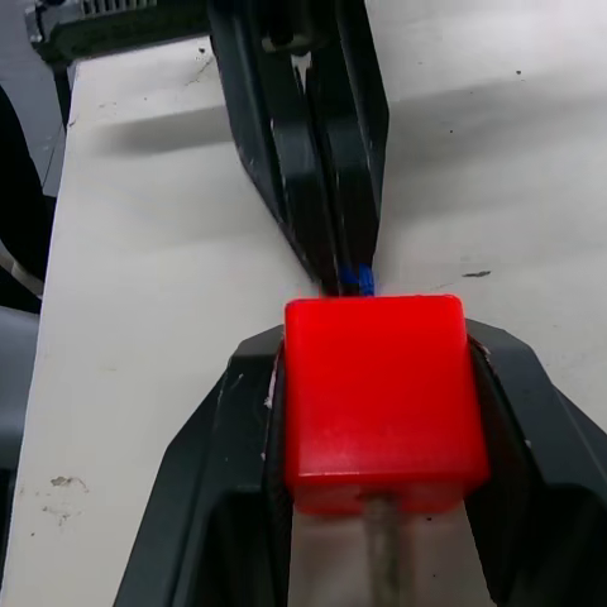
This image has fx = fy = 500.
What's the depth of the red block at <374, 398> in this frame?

Approximately 73 mm.

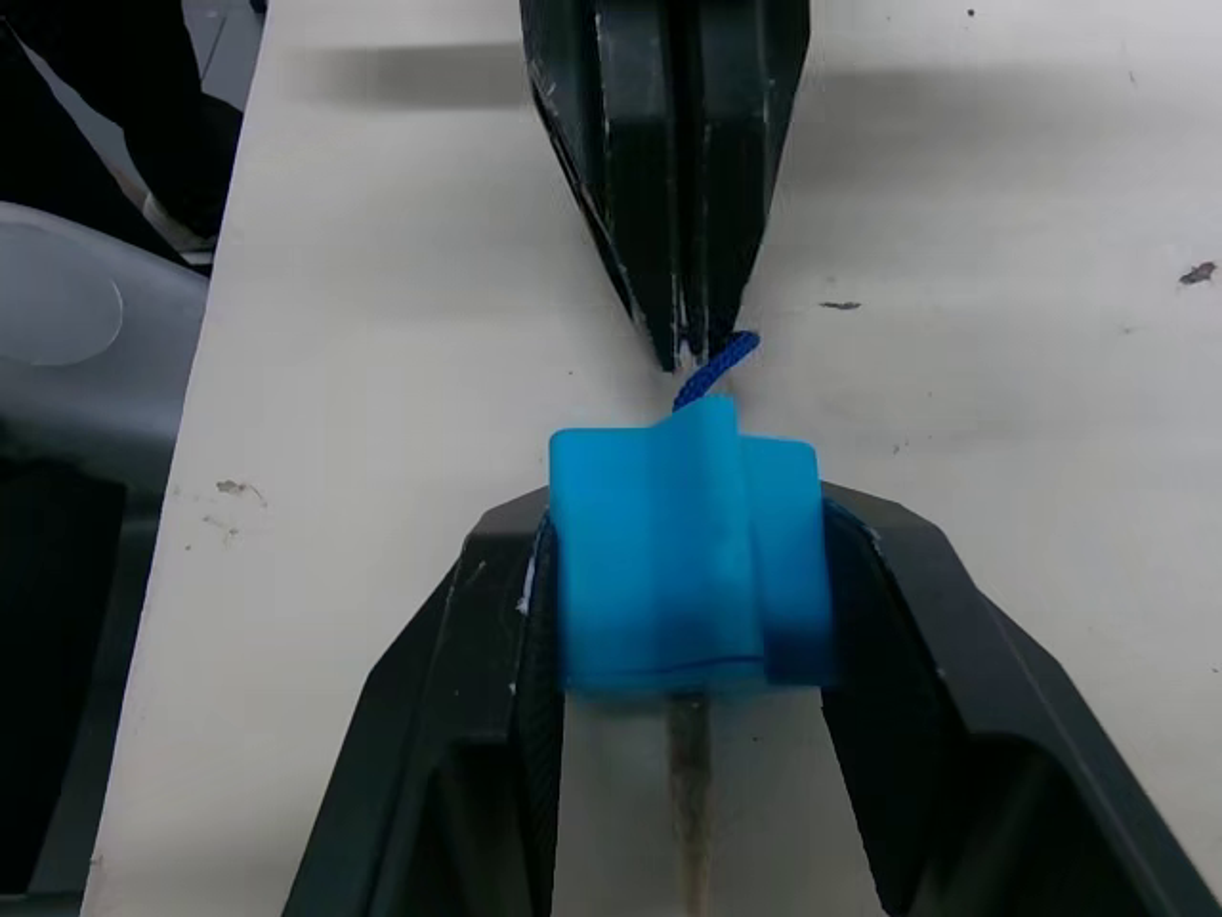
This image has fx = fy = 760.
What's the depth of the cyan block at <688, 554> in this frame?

Approximately 78 mm.

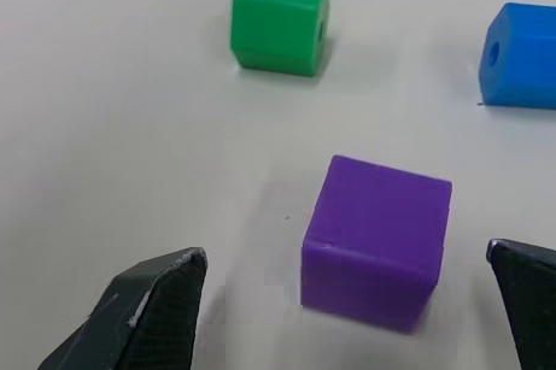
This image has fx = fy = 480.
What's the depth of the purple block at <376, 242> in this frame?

Approximately 98 mm.

